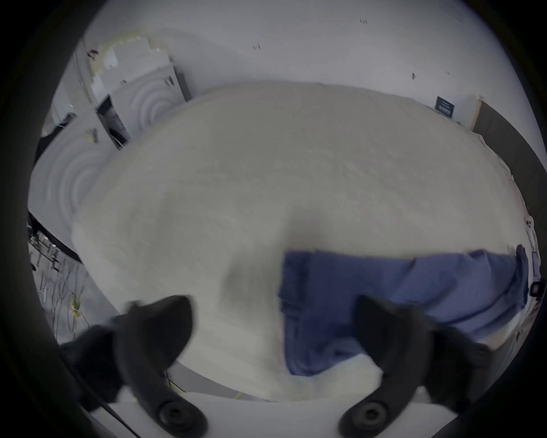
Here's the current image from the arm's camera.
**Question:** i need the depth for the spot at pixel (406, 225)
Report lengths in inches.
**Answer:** The camera is 6.7 inches from the spot at pixel (406, 225).

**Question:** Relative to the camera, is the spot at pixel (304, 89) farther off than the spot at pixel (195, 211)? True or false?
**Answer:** true

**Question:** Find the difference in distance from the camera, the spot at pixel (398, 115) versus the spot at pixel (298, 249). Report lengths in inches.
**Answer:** The gap is 7.6 inches.

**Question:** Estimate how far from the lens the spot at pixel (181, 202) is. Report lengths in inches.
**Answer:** 9.3 inches or so.

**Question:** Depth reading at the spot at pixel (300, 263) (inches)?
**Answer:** The spot at pixel (300, 263) sits about 6.4 inches away.

